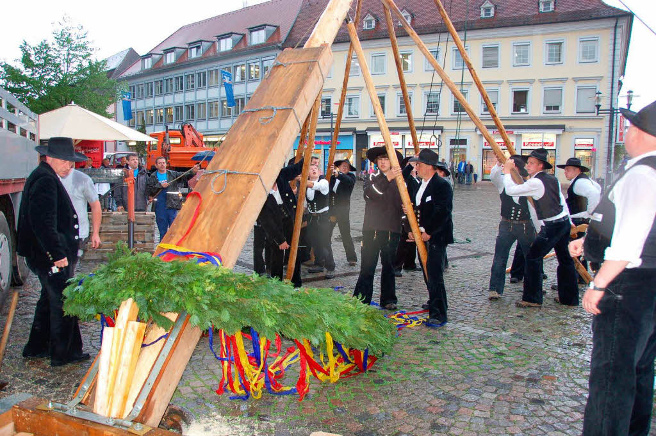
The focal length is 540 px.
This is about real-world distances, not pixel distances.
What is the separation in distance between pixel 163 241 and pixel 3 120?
14.3ft

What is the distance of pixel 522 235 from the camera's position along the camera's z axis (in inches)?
265

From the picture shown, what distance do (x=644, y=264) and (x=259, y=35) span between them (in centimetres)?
4738

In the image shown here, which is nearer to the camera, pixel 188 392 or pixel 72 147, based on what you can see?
pixel 188 392

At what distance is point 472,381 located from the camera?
161 inches

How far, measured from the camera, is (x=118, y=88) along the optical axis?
34094 millimetres

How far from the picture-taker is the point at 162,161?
990cm

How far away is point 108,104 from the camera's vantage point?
3297cm

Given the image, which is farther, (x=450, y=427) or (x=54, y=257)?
(x=54, y=257)

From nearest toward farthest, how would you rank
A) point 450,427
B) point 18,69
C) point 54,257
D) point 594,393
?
point 594,393, point 450,427, point 54,257, point 18,69

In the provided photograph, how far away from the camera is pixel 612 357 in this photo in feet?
9.05

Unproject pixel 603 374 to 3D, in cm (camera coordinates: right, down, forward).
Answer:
(143, 81, 278)

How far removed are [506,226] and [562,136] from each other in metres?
33.3

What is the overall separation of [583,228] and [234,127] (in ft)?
17.9

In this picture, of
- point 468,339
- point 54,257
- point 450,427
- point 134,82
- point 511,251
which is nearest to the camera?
point 450,427

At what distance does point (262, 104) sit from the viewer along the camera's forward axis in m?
3.65

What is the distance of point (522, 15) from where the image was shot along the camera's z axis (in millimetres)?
37438

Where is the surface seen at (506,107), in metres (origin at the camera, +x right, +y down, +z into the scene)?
(12.67, -7.87, 38.06)

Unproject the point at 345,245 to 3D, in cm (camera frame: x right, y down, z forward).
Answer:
(30, 47, 905)

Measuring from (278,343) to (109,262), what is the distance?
122 cm

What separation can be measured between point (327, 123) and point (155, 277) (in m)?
41.6

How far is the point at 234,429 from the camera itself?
130 inches

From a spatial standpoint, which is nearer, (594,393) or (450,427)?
(594,393)
